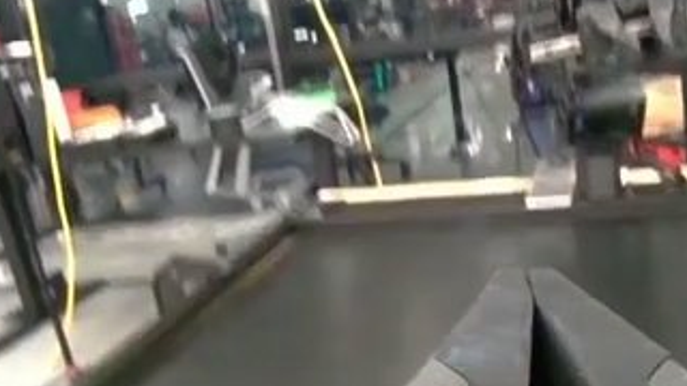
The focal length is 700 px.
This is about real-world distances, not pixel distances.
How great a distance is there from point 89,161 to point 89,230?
1.861m

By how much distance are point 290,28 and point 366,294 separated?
9.975 ft

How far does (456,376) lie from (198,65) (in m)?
3.320

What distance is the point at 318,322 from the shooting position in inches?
23.60

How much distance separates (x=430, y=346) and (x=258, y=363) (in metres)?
0.133

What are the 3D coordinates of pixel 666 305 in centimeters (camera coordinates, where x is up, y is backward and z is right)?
(-8.8, -50.9, 25.0)

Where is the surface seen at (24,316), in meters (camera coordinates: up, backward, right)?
(-0.507, -3.118, -1.293)

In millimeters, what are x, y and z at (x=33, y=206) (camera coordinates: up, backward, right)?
(-52, -2975, -1206)

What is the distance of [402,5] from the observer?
3476 mm

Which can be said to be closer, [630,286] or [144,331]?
[630,286]

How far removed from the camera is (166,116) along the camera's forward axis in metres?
2.545

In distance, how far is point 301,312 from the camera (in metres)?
0.626

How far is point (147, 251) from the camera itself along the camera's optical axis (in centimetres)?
380.6

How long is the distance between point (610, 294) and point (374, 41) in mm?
3027

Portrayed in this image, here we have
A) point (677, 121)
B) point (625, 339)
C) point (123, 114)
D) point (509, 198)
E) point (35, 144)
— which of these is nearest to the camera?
point (625, 339)

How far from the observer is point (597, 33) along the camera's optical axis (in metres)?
0.524

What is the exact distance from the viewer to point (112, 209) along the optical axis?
13.330ft

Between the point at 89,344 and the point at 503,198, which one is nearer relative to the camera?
the point at 503,198

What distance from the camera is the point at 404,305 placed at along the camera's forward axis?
1.967ft

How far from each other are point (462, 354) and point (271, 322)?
0.557m

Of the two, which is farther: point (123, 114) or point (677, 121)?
point (123, 114)

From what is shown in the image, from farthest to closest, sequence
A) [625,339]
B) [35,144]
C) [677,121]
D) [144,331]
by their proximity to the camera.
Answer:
1. [35,144]
2. [677,121]
3. [144,331]
4. [625,339]

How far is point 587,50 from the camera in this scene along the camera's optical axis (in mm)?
543
